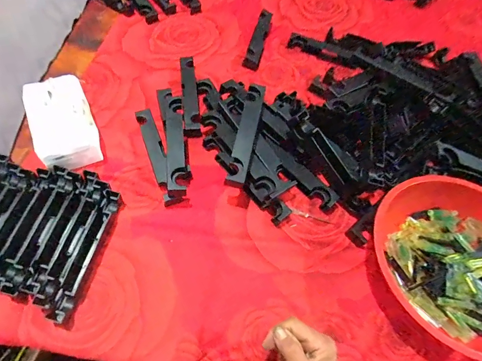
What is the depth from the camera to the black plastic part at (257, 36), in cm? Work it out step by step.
Opposite edges: (269, 11), (249, 69)
True span across the line of sight ≈ 13.8 cm
Span in the image = sqrt((269 - 249)^2 + (69 - 11)^2) = 61 px
Focal length ≈ 300 px
Depth = focal length * true span / span in the image = 300 * 13.8 / 61 = 67.9 cm
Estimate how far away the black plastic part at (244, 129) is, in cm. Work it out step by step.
Opposite edges: (259, 85), (233, 185)
True span across the line of sight ≈ 16.8 cm
Span in the image = sqrt((259 - 233)^2 + (185 - 85)^2) = 103 px
Depth = focal length * true span / span in the image = 300 * 16.8 / 103 = 48.9 cm
